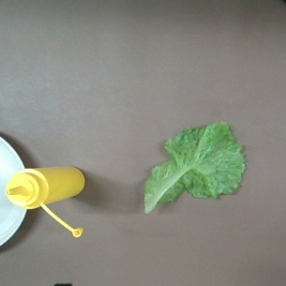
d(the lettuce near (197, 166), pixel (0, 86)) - 0.330 m
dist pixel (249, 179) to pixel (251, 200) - 0.034 m
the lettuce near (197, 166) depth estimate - 0.535 m
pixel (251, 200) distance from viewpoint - 0.541 m
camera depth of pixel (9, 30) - 0.611 m
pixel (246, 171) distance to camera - 0.543 m
